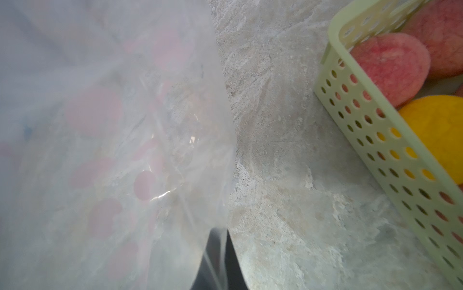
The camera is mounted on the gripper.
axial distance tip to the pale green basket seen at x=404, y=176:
1.6 in
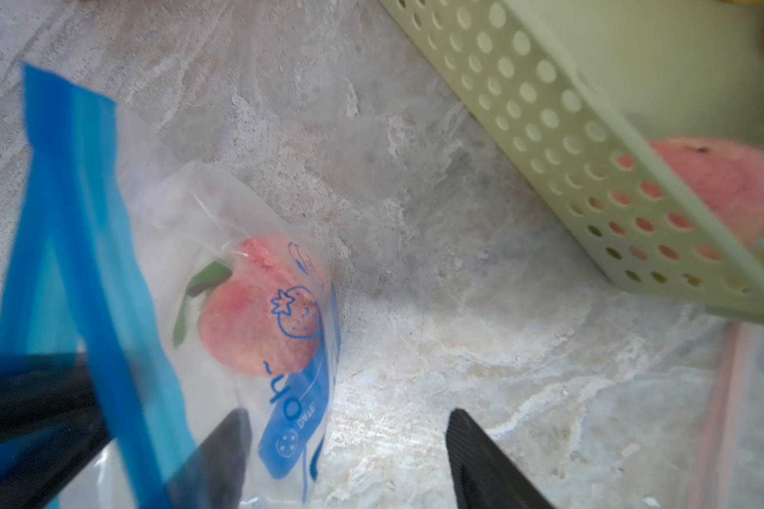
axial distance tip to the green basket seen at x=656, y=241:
2.2 in
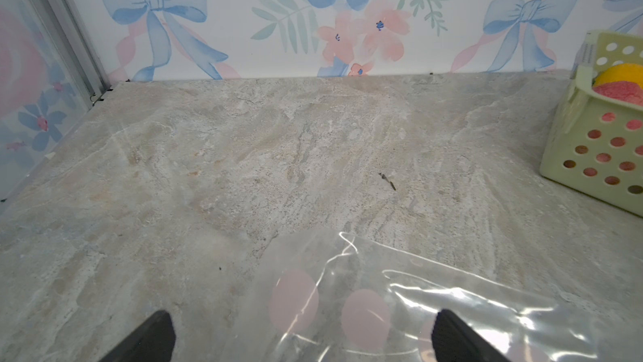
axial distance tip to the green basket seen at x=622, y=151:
5.3 in
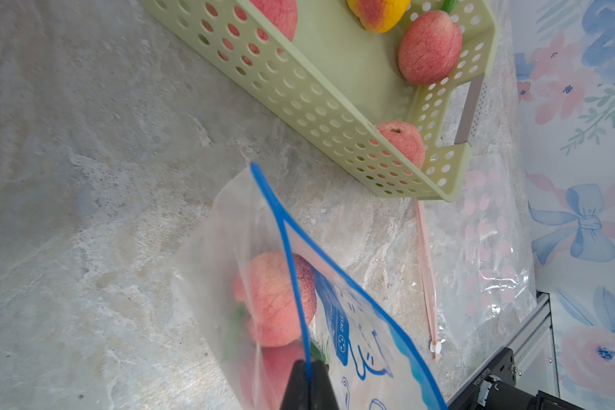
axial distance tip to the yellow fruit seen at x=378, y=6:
9.9 in
